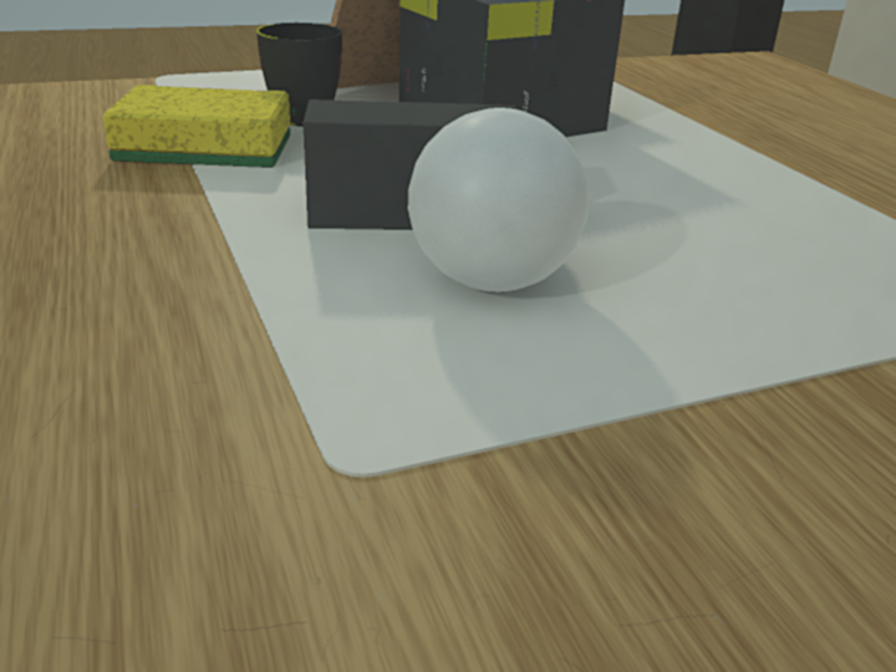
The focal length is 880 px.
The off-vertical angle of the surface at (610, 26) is 0°.
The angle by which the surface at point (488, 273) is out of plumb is 28°.
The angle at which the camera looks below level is 31°.
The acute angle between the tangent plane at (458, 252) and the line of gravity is 13°.
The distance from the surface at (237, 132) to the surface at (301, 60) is 7.5 centimeters.
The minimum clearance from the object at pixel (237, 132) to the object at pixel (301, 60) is 1.0 centimeters.
